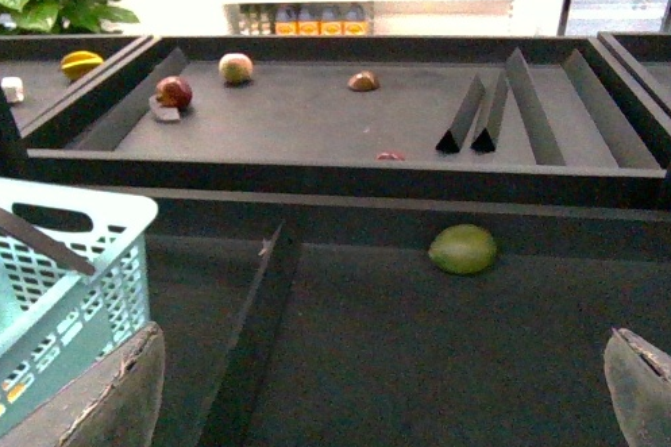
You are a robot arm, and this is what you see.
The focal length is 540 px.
<question>I'm curious how wide the lemon at <465, 249> is. Tell me briefly.</question>
<answer>9.4 centimetres</answer>
<question>What is the distance between the camera and the lemon at <465, 249>? Tell me briefly.</question>
<answer>About 74.0 centimetres from the camera.</answer>
